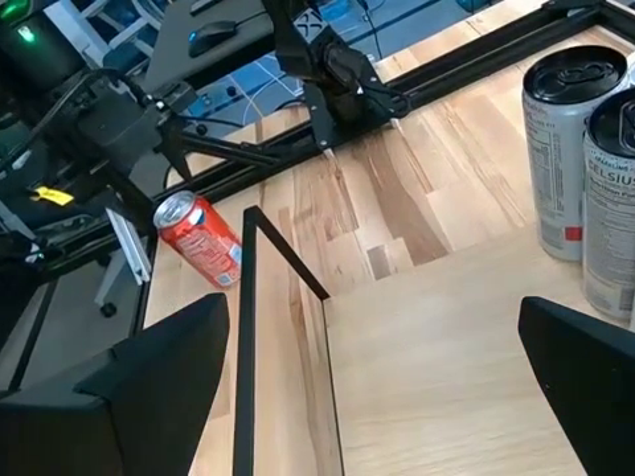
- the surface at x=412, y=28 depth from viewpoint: 255 centimetres
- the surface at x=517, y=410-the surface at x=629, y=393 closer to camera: the surface at x=629, y=393
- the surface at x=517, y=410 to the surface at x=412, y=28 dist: 269 centimetres
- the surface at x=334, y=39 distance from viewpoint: 56 centimetres
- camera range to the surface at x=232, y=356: 49 centimetres
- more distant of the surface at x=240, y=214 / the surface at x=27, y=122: the surface at x=240, y=214
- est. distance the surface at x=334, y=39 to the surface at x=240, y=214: 28 centimetres
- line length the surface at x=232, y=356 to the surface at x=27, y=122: 30 centimetres
